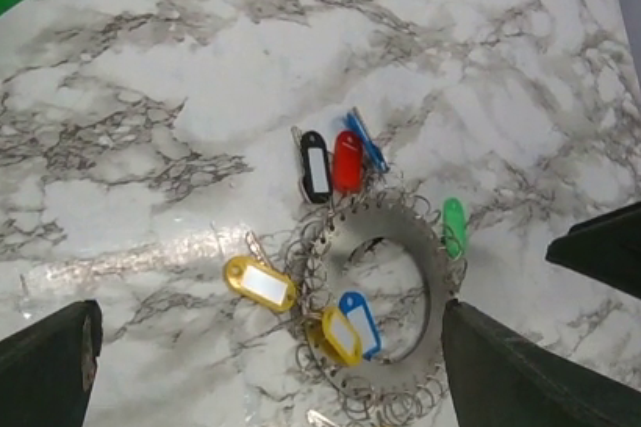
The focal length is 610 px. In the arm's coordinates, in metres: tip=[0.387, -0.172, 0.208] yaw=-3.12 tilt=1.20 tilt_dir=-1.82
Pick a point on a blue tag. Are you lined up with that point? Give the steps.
Blue tag: at (355, 308)
Going straight down, the gripper lands at: (64, 353)
Offset right in the picture: about 0.186 m
Offset up in the picture: about 0.035 m
Picture right, in the arm's axes = (cos(yaw), sin(yaw)) = (cos(-3.12), sin(-3.12)) = (-1.000, -0.022)
Picture up, in the arm's axes = (-sin(yaw), cos(yaw)) = (0.022, -1.000)
Move = offset right * picture right + offset up * picture up = 0.186 * (-1.000, -0.022) + 0.035 * (0.022, -1.000) = (-0.185, -0.039) m
New position = tip + move = (0.387, -0.172) + (-0.185, -0.039) = (0.202, -0.211) m
Distance to move = sqrt((-0.185)^2 + (-0.039)^2) = 0.189 m
Lined up (within 0.02 m)? 0.189 >= 0.02, so no
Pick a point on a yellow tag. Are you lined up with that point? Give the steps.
Yellow tag: at (250, 279)
Going straight down, the gripper lands at: (64, 353)
Offset right in the picture: about 0.103 m
Offset up in the picture: about 0.047 m
Picture right, in the arm's axes = (cos(yaw), sin(yaw)) = (cos(-3.12), sin(-3.12)) = (-1.000, -0.022)
Picture up, in the arm's axes = (-sin(yaw), cos(yaw)) = (0.022, -1.000)
Move = offset right * picture right + offset up * picture up = 0.103 * (-1.000, -0.022) + 0.047 * (0.022, -1.000) = (-0.102, -0.049) m
New position = tip + move = (0.387, -0.172) + (-0.102, -0.049) = (0.285, -0.221) m
Distance to move = sqrt((-0.102)^2 + (-0.049)^2) = 0.113 m
Lined up (within 0.02 m)? 0.113 >= 0.02, so no
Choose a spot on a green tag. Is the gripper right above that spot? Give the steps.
Green tag: at (455, 230)
Going straight down, the gripper lands at: (64, 353)
Offset right in the picture: about 0.285 m
Offset up in the picture: about 0.102 m
Picture right, in the arm's axes = (cos(yaw), sin(yaw)) = (cos(-3.12), sin(-3.12)) = (-1.000, -0.022)
Picture up, in the arm's axes = (-sin(yaw), cos(yaw)) = (0.022, -1.000)
Move = offset right * picture right + offset up * picture up = 0.285 * (-1.000, -0.022) + 0.102 * (0.022, -1.000) = (-0.283, -0.108) m
New position = tip + move = (0.387, -0.172) + (-0.283, -0.108) = (0.104, -0.280) m
Distance to move = sqrt((-0.283)^2 + (-0.108)^2) = 0.303 m
Lined up (within 0.02 m)? 0.303 >= 0.02, so no
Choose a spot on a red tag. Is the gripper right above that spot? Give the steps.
Red tag: at (347, 157)
Going straight down, the gripper lands at: (64, 353)
Offset right in the picture: about 0.176 m
Offset up in the picture: about 0.137 m
Picture right, in the arm's axes = (cos(yaw), sin(yaw)) = (cos(-3.12), sin(-3.12)) = (-1.000, -0.022)
Picture up, in the arm's axes = (-sin(yaw), cos(yaw)) = (0.022, -1.000)
Move = offset right * picture right + offset up * picture up = 0.176 * (-1.000, -0.022) + 0.137 * (0.022, -1.000) = (-0.173, -0.141) m
New position = tip + move = (0.387, -0.172) + (-0.173, -0.141) = (0.214, -0.313) m
Distance to move = sqrt((-0.173)^2 + (-0.141)^2) = 0.223 m
Lined up (within 0.02 m)? 0.223 >= 0.02, so no
